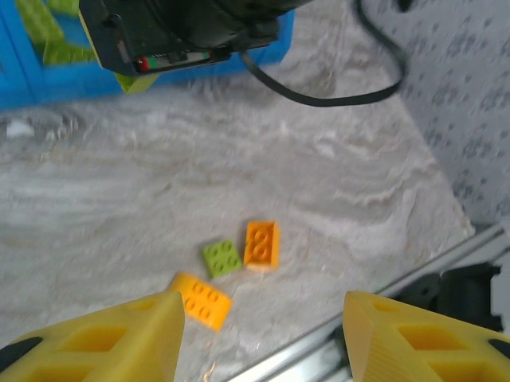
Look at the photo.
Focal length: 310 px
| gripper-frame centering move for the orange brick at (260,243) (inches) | 0.1 left, 4.8 down |
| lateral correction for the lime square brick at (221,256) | left |
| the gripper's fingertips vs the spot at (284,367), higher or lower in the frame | higher |
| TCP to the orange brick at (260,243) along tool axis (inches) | 8.2 |
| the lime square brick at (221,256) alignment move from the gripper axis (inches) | 1.6 left, 4.8 down |
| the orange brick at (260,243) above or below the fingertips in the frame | above |
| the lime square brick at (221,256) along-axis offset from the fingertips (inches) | 7.3 |
